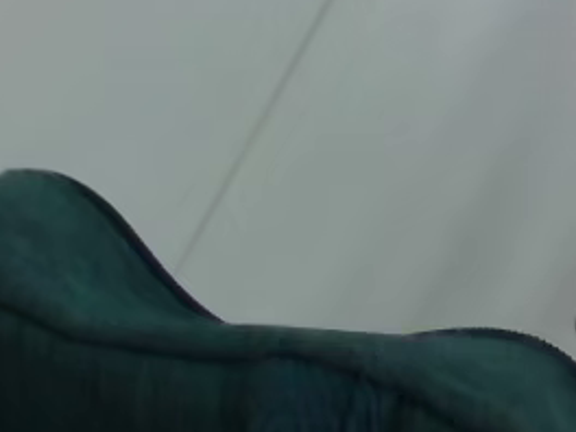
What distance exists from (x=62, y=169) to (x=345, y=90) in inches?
8.16

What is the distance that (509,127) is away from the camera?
0.92 meters

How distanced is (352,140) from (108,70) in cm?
22.6

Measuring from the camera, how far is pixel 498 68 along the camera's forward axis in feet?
2.82

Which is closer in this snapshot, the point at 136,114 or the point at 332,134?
the point at 136,114

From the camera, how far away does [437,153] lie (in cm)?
85.1

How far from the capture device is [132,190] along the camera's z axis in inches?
24.11

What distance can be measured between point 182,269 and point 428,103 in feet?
0.69

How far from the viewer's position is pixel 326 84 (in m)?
0.70

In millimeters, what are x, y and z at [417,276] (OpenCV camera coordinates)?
(89, 41, 918)

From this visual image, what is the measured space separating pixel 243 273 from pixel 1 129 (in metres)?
0.23

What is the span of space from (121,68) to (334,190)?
0.749 feet

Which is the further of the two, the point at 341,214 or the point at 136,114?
the point at 341,214

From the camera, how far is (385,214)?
833 millimetres

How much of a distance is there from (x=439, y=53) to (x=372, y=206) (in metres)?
0.10

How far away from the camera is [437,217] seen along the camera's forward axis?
0.90 m

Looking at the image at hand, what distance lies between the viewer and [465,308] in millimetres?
1018

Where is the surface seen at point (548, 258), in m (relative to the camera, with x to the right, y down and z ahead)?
(0.215, 0.035, 1.112)

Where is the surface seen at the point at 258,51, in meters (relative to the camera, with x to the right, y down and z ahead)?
(-0.014, -0.079, 0.639)

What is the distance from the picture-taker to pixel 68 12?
1.721 ft
